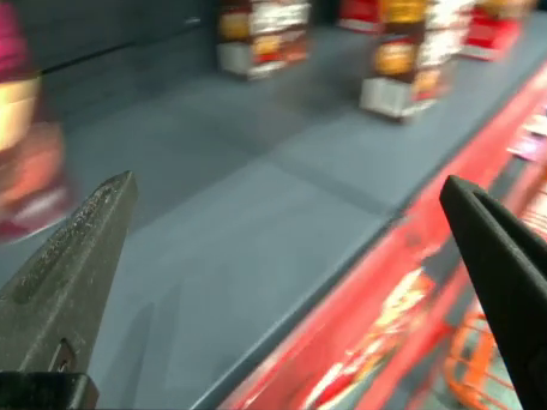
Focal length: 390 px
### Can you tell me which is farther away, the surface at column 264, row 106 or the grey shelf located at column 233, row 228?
The surface at column 264, row 106.

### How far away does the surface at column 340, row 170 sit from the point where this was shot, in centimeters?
32 cm.

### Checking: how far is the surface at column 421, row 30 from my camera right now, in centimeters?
32 cm.

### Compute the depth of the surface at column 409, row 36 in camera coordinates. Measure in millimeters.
324 mm.

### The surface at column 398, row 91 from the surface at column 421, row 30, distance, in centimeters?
6 cm.

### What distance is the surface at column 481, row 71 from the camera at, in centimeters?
46 cm.

